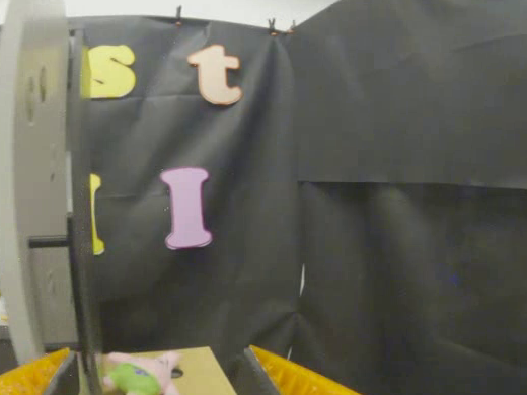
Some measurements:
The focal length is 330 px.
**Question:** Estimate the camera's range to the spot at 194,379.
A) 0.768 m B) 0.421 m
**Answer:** A)

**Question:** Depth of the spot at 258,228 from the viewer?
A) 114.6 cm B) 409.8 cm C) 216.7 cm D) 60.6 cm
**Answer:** A)

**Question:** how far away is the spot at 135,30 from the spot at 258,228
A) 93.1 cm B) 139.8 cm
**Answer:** A)

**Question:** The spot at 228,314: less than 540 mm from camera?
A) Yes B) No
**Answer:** B)

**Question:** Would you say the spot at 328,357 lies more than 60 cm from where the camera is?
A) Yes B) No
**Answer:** A)

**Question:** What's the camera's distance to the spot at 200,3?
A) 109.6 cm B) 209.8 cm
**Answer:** A)

